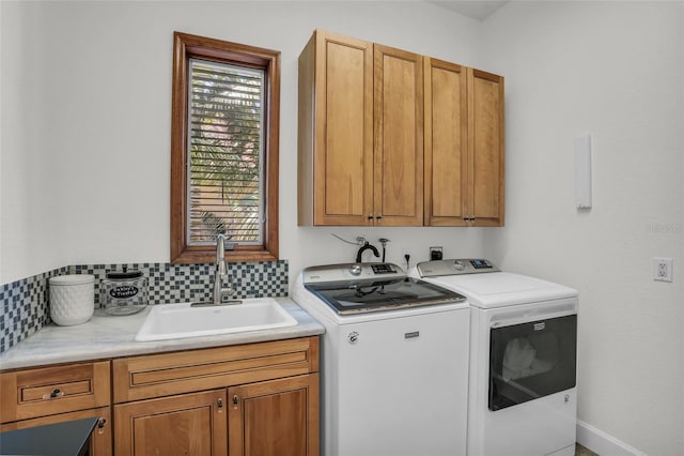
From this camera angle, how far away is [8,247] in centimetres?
132

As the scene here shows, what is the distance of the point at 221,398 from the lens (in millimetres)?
1464

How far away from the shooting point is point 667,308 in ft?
5.76

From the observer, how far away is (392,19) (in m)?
2.54

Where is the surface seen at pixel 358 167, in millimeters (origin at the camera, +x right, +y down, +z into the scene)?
(96, -351, 2033)

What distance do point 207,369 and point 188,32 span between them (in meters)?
1.82

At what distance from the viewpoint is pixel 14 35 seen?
4.55 feet

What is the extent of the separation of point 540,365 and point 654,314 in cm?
62

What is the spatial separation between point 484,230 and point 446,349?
4.68 ft

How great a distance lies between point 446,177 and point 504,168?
0.65 metres

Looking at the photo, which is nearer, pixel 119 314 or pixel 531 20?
pixel 119 314

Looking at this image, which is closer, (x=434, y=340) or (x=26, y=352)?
(x=26, y=352)

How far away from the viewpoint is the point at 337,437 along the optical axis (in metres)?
1.54

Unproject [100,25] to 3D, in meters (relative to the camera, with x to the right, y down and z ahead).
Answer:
(-1.27, -1.07, 1.84)

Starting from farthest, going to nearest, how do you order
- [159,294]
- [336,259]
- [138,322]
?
1. [336,259]
2. [159,294]
3. [138,322]

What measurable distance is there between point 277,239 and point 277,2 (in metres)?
1.47

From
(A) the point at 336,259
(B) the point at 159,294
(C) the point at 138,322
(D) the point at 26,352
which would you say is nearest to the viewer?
(D) the point at 26,352

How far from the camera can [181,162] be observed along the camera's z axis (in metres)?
2.00

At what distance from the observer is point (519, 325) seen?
1.86 meters

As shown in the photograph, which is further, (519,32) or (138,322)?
(519,32)

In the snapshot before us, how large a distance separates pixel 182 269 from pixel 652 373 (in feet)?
8.47

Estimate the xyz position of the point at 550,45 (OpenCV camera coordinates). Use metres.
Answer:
(1.40, -1.22, 2.35)

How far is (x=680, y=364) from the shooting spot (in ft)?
5.61
